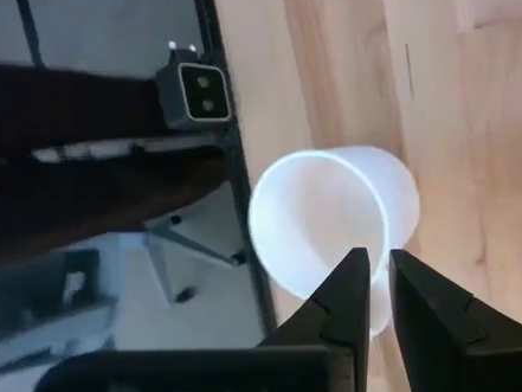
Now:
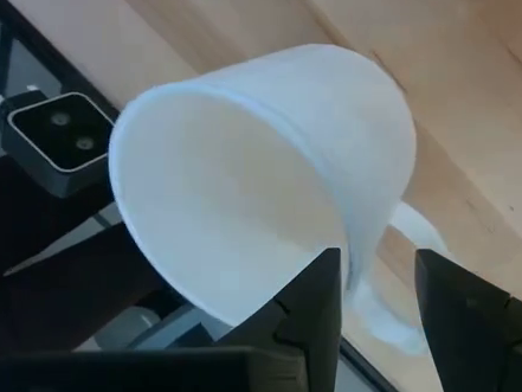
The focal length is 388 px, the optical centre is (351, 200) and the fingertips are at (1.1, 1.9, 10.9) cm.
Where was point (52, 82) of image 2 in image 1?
[203, 49]
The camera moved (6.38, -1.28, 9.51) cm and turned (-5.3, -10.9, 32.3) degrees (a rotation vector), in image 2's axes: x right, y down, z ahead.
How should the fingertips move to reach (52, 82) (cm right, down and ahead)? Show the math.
Match in image 1: (203, 49)
Lens distortion: small
With the camera's turn undone = (203, 49) rotated by (5.3, 10.9, -32.3) degrees = (213, 100)
Disparity in x = 213 − 52 = 161 px
Pixels from centre = 213 − 351 = -138 px
Depth = (focal length × move right − pixels from centre × move ahead) ÷ disparity = (388 × 6.38 − (-138) × 9.51) ÷ 161 = (2475.44 − (-1312.38)) ÷ 161 = 3787.82 ÷ 161 = 23.5 cm
Right of the camera ≈ -18.4 cm
Down from the camera ≈ -7.2 cm
Offset = (right, down, depth) − fingertips = (-18.4, -7.2, 23.5) − (1.1, 1.9, 10.9) = (-19.5, -9.1, 12.6) cm
Is that point where the fingertips would close? no
